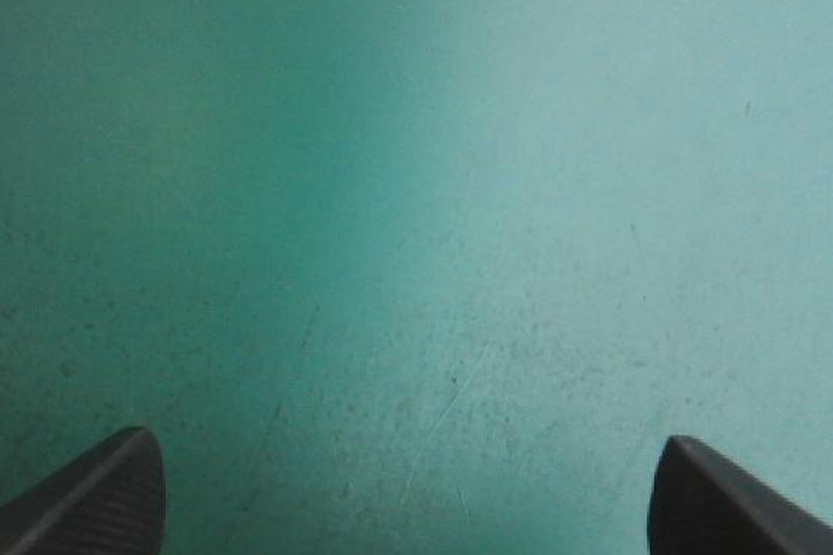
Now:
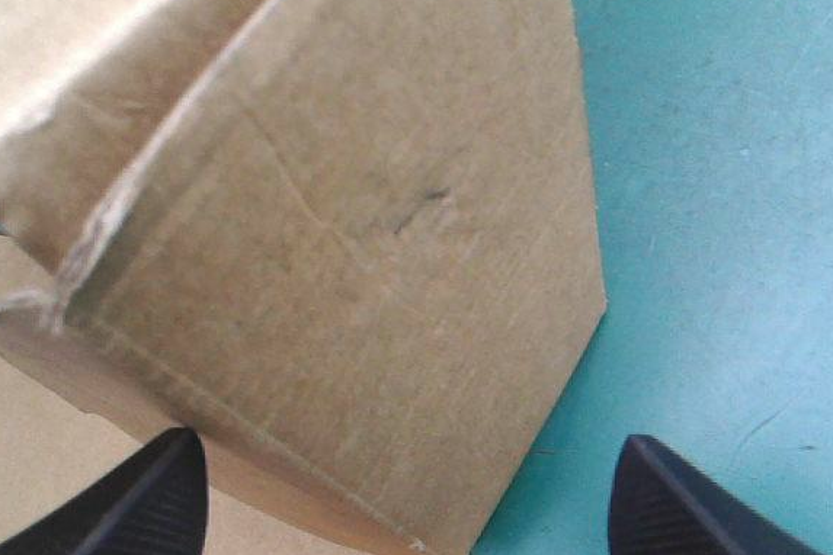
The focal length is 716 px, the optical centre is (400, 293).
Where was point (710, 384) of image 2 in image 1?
out of view
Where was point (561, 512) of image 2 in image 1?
out of view
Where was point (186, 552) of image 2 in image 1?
on the gripper
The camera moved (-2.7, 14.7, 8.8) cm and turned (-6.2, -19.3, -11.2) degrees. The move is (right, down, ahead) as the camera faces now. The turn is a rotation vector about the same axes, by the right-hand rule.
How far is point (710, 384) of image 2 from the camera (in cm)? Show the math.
Same point in image 1: out of view, so can't triangulate
Depth: about 22.9 cm
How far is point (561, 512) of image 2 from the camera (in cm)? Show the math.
Same point in image 1: out of view, so can't triangulate
Depth: about 23.9 cm
